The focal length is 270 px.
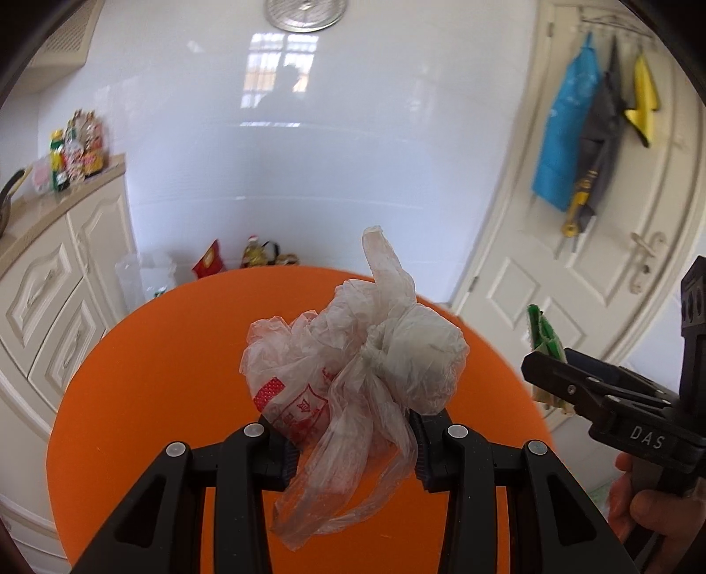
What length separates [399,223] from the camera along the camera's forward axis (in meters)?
1.036

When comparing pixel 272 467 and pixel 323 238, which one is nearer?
pixel 272 467

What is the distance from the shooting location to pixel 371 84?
0.675m

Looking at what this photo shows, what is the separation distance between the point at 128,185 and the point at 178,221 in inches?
10.03

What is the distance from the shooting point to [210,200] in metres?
0.818

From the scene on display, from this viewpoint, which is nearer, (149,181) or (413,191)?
(149,181)

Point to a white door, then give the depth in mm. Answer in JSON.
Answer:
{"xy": [573, 265], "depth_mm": 810}

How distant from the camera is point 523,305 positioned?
3.602 feet

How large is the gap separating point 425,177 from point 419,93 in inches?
12.61

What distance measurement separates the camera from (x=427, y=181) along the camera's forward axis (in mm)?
937

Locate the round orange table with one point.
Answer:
[154, 397]

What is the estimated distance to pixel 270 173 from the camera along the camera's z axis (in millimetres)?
813

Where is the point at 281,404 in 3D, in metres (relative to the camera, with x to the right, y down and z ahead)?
(-0.020, 0.034, 0.077)

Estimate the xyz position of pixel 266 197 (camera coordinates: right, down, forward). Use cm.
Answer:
(-27.4, -32.8, 86.3)

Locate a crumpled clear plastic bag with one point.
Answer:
(388, 353)

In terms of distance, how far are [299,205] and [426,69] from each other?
2.169ft

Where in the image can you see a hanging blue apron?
(565, 132)

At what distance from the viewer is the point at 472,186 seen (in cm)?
97.6

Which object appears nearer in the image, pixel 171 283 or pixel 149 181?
pixel 149 181

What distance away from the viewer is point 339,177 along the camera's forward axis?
87.4cm

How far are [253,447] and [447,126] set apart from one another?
1046mm
